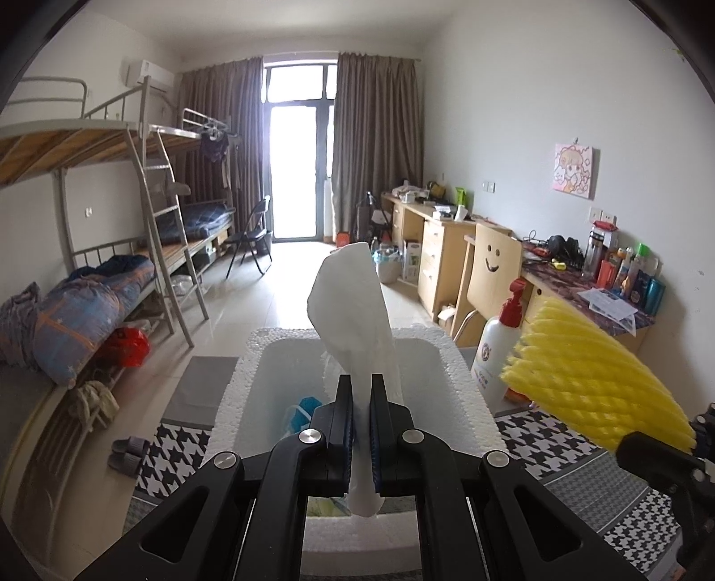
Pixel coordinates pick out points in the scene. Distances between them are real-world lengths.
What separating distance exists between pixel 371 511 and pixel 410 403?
0.16 metres

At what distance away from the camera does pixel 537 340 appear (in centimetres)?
9.4

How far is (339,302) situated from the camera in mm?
130

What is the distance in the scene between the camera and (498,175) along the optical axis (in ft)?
6.05

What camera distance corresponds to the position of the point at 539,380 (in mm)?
86

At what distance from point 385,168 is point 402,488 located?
148.20 inches

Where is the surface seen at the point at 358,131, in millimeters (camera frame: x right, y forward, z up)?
(11, 3152, 2063)

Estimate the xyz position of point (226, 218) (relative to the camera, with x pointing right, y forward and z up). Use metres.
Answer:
(-1.575, 2.992, 0.890)

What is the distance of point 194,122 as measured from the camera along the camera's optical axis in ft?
5.93

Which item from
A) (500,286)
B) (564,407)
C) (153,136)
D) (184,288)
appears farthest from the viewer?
(184,288)

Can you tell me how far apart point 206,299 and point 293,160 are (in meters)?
2.20

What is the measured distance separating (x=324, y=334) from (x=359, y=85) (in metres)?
3.86

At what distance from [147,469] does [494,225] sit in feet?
7.24

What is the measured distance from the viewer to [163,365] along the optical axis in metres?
1.37

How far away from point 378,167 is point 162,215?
278.4cm

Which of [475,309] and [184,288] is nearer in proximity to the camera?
[475,309]

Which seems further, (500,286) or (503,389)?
(500,286)

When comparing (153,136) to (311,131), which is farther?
(311,131)

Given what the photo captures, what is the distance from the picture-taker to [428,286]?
202.6 cm

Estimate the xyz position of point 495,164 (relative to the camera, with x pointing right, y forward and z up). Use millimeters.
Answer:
(1094, 1847, 1026)

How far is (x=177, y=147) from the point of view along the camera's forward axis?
7.104ft

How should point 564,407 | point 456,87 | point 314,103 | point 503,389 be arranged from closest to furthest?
1. point 564,407
2. point 503,389
3. point 456,87
4. point 314,103

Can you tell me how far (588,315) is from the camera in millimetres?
617
